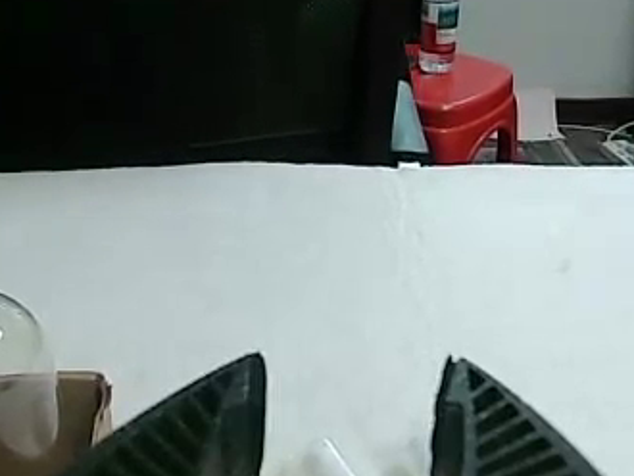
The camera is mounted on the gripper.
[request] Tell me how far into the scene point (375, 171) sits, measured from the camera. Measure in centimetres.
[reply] Approximately 46.5 centimetres.
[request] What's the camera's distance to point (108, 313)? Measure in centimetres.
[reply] Approximately 36.1 centimetres.
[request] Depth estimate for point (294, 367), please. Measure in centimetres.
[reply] Approximately 33.3 centimetres.
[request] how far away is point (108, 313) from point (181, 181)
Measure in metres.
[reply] Approximately 0.116 metres.
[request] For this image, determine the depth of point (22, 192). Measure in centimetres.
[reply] Approximately 45.0 centimetres.
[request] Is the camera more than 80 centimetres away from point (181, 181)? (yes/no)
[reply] No.
